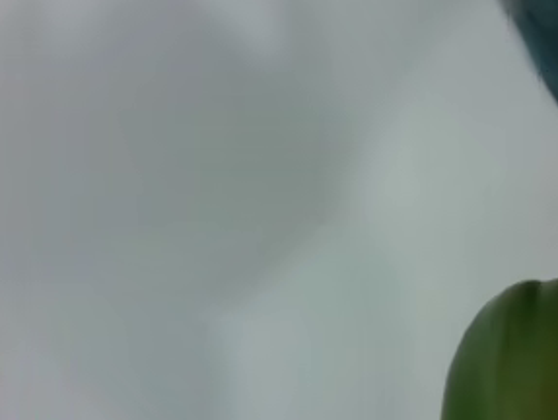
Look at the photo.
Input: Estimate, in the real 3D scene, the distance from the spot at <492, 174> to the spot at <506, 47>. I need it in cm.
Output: 3.3 centimeters
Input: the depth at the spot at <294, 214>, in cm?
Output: 30.4 centimeters
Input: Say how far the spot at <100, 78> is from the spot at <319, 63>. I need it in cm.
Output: 6.9 centimeters
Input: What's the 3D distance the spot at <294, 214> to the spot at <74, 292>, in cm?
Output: 6.8 centimeters
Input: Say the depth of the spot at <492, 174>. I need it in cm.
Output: 28.5 centimeters
